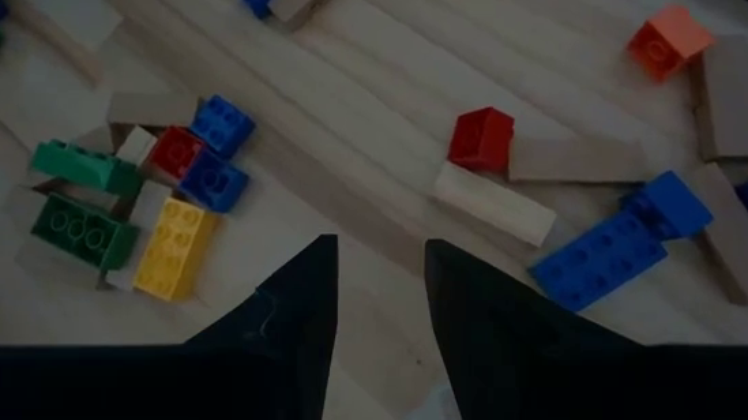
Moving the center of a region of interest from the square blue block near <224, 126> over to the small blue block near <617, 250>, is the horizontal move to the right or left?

Right

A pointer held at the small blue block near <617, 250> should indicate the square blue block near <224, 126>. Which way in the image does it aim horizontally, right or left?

Left

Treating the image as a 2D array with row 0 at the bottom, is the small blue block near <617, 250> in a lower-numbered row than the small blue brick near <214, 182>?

Yes

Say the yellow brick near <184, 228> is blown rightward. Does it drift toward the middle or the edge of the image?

The middle

